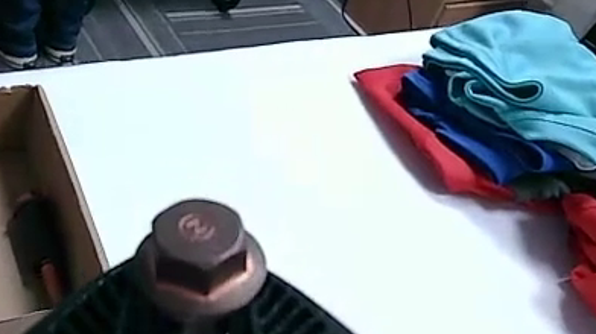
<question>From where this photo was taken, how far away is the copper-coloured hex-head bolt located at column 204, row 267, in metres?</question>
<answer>about 0.111 m</answer>
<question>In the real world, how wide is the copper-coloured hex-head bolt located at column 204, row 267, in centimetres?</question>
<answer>about 1.9 cm</answer>
